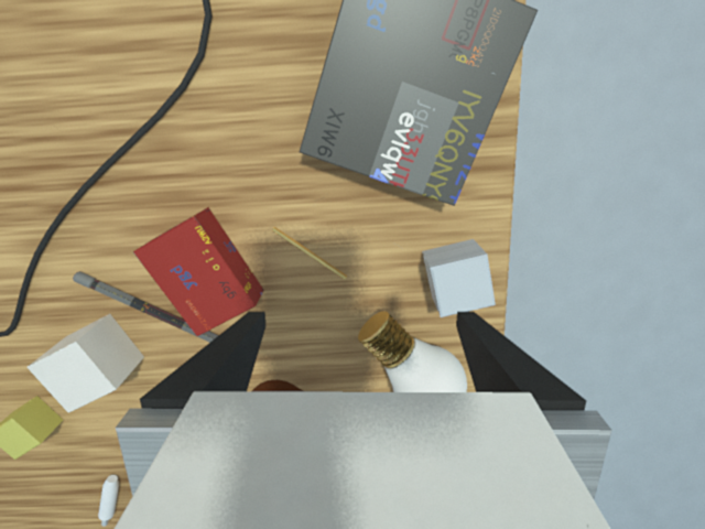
Looking at this photo, what's the depth of the block at [459, 277]? Measure in centimeters.
24.1
Between the box at [201, 272] and the bulb at [411, 358], how far is it? Measure in centimeters.
13.4
What distance separates the box at [201, 272] from the camera? Measure in centimeters.
24.7
i need the depth for the pencil at [138, 304]
Measure in centimeters.
27.6
camera to the bulb at [411, 358] distance pls
Measure in centimeters.
25.6
Which one is less deep in the scene, the surface at [326, 17] or the surface at [687, 432]?
surface at [326, 17]
